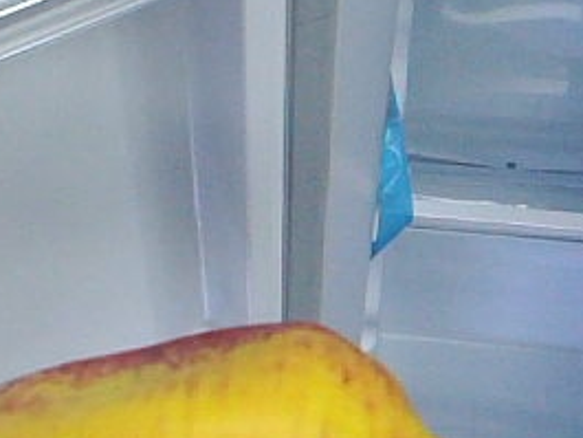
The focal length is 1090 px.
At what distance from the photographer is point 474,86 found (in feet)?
3.954

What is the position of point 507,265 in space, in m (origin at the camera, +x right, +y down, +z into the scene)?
(0.243, 0.053, 1.253)

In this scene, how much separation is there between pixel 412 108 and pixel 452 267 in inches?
7.46

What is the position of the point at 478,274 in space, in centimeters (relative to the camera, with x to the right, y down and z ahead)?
(21.5, 6.4, 127.1)

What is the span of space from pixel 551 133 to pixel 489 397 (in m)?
0.332

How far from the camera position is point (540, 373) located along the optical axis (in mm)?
1349

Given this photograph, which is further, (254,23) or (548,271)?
(548,271)

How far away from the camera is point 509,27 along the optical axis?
1.137 meters

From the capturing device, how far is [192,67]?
17.21 inches

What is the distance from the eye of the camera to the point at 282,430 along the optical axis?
0.091 m

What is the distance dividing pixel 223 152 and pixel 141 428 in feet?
1.244

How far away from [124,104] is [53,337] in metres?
0.135

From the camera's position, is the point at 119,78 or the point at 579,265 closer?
the point at 119,78

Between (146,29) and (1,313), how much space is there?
5.97 inches

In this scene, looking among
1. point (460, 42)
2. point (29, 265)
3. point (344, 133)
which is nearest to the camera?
point (29, 265)

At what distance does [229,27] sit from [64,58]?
6.4 cm

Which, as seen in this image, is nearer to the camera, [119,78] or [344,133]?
[119,78]

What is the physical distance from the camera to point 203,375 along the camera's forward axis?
9.7cm

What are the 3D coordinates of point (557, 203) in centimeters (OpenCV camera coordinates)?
(29.6, -1.7, 124.1)

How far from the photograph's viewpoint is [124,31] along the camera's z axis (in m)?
0.417

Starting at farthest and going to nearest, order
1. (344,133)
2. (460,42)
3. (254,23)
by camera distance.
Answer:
1. (460,42)
2. (344,133)
3. (254,23)

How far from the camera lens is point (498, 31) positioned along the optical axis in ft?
3.753

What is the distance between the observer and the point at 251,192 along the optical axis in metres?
0.477
